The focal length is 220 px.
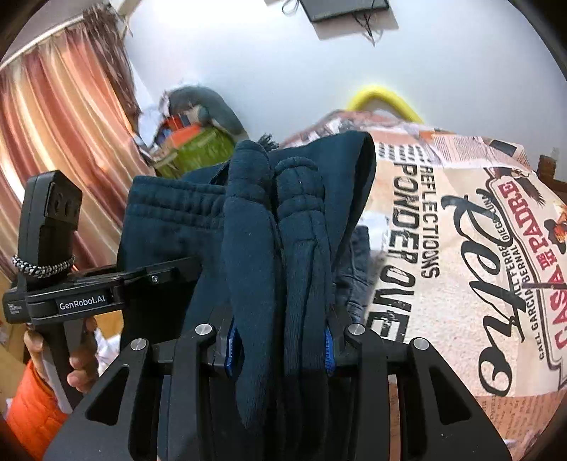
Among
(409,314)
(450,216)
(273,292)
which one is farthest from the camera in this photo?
(450,216)

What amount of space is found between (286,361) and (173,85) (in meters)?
1.923

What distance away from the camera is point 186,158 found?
4.066 ft

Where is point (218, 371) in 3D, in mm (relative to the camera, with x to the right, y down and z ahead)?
(-21, 48, 64)

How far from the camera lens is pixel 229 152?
150.8 centimetres

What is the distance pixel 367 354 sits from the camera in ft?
0.201

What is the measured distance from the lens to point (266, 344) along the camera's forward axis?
0.074m

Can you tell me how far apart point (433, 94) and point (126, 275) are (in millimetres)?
1354

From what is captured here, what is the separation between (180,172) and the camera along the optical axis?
1.331 meters

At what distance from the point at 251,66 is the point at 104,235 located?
1.446m

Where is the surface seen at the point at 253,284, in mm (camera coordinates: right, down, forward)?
(-9, 19, 82)

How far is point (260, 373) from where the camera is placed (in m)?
0.070

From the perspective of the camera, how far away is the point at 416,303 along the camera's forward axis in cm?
17.9

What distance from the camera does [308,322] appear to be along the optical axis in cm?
7.9

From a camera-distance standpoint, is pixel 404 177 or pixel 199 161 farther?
pixel 199 161

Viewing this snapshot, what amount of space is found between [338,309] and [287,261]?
0.031 meters

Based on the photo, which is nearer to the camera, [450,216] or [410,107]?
[450,216]
